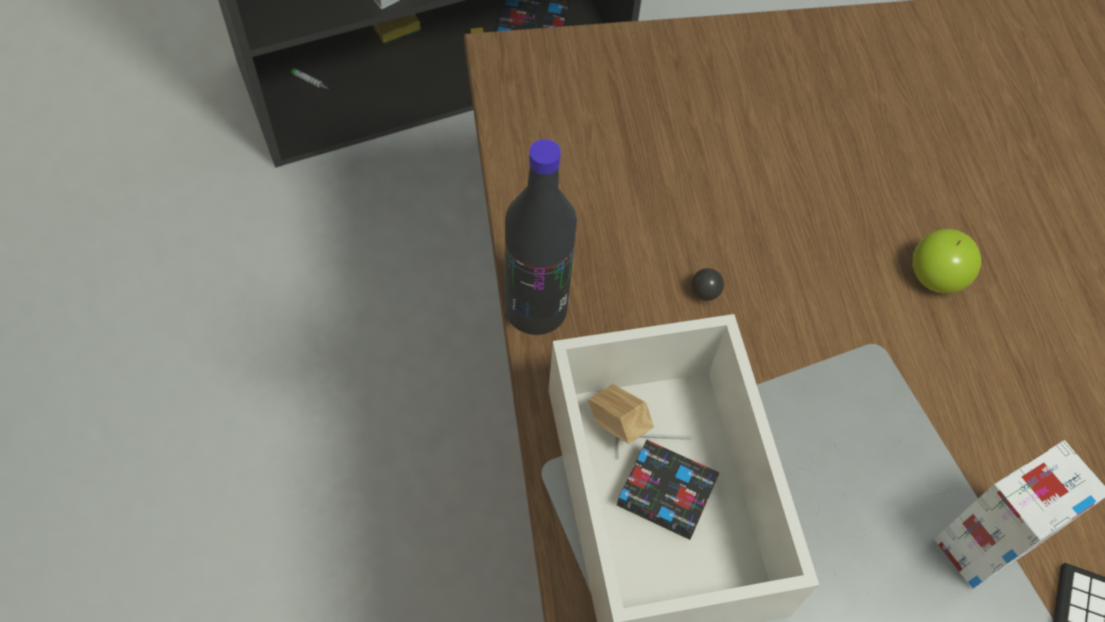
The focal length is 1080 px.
Q1. Give the depth of the hex key at (649, 436) relative to the camera.
A1. Approx. 48.0 inches.

Q2. Can you tell me which is farther away, the bottle at (539, 246) or the surface at (926, 249)?
A2. The surface at (926, 249).

Q3. What's the camera's distance to the box at (668, 489)?
A3. Approx. 45.8 inches.

Q4. Which is the more distant of the surface at (948, 239) and the surface at (585, 487)?
A4. The surface at (948, 239).

Q5. Could you work out the distance between the surface at (1079, 497) and the box at (668, 489)?
A5. Approx. 15.8 inches.

Q6. What's the 3D distance the hex key at (649, 436) to the bottle at (539, 246)?
A6. Approx. 10.2 inches.

Q7. So how far away from us is the surface at (1079, 497) in this picture?
A7. Approx. 40.6 inches.

